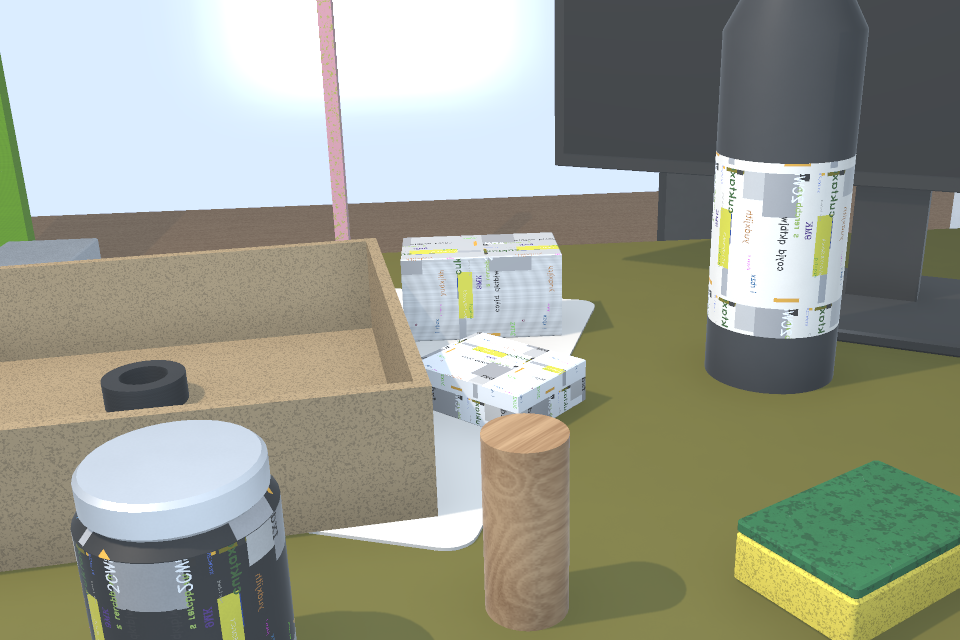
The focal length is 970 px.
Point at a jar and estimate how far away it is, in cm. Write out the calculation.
Position in the image: (182, 536)
Edge pixels: (74, 548), (283, 525)
Size in the image = √((283 - 74)² + (548 - 525)²) = 210 px
Physical size ≈ 7.3 cm
Depth = focal length · physical size / size in the image = 970 · 7.3 / 210 = 33.7 cm
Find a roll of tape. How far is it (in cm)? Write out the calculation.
Position in the image: (148, 394)
Edge pixels: (102, 389), (186, 380)
Size in the image = √((186 - 102)² + (389 - 380)²) = 84 px
Physical size ≈ 5.3 cm
Depth = focal length · physical size / size in the image = 970 · 5.3 / 84 = 61.2 cm
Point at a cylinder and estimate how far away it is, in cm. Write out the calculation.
Position in the image: (526, 520)
Edge pixels: (525, 413), (525, 630)
Size in the image = 630 - 413 = 217 px
Physical size ≈ 9.4 cm
Depth = focal length · physical size / size in the image = 970 · 9.4 / 217 = 42.0 cm
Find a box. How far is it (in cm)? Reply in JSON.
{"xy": [502, 379], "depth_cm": 60.8}
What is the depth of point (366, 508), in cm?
50.3
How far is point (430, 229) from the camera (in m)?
4.55
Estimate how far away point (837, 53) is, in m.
0.58
